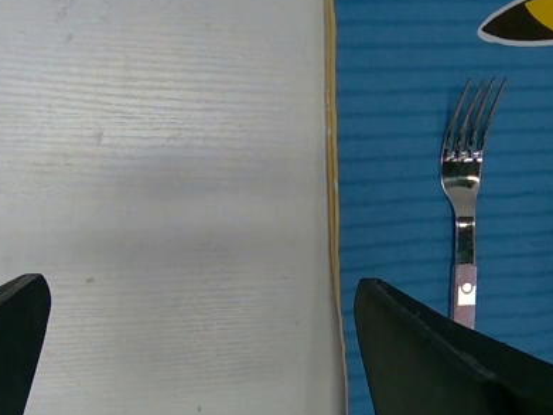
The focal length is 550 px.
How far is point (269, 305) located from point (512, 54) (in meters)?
0.187

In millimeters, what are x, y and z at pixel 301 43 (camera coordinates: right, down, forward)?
(13, -84, 289)

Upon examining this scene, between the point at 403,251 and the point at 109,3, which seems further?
the point at 403,251

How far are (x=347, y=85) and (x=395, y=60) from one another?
1.15 inches

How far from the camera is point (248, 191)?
290mm

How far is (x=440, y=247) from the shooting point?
1.019ft

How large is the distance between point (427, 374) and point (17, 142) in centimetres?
23.4

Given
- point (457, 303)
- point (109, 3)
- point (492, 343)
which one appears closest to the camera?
point (492, 343)

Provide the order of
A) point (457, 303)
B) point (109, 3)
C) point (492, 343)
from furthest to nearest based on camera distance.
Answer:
point (457, 303), point (109, 3), point (492, 343)

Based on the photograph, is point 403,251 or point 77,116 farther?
point 403,251

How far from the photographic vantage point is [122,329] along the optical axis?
0.283 metres

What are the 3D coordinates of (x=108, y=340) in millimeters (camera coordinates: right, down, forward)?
(-89, 70, 282)

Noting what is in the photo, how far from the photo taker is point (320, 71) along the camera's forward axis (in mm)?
292

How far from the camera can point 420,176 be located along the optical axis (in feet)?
0.998

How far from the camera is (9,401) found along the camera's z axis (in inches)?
4.59

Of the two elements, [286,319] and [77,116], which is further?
[286,319]

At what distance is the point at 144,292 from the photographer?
284mm

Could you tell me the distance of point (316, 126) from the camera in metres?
0.294

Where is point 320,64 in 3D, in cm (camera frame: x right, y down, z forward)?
(2.2, -7.4, 29.2)

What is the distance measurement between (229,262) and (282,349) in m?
0.056

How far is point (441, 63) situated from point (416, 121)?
0.033 meters

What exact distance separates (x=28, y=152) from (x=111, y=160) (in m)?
0.041

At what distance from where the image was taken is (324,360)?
307mm
